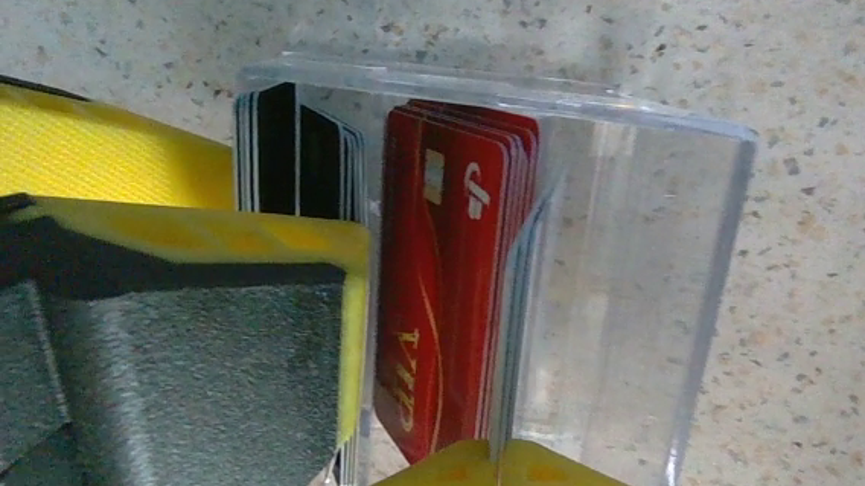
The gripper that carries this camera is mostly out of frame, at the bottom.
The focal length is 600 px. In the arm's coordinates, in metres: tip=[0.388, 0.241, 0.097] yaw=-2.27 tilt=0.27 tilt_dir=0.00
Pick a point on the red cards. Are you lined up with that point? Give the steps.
Red cards: pixel (450, 291)
Spot straight below the gripper: (547, 298)
Error right in the image ≈ -0.016 m
Error up in the image ≈ 0.018 m
Image right, in the arm's axes = (cos(yaw), sin(yaw)) = (cos(-2.27), sin(-2.27)) = (-0.644, -0.765)
Image up, in the arm's axes = (-sin(yaw), cos(yaw)) = (0.765, -0.644)
Move = error right * image right + error up * image up = -0.016 * (-0.644, -0.765) + 0.018 * (0.765, -0.644) = (0.024, 0.001) m
Target = tip + move = (0.388, 0.241) + (0.024, 0.001) = (0.412, 0.242) m
Distance to move = sqrt(0.024^2 + 0.001^2) = 0.024 m
Lined up (within 0.02 m)? 0.024 >= 0.02, so no
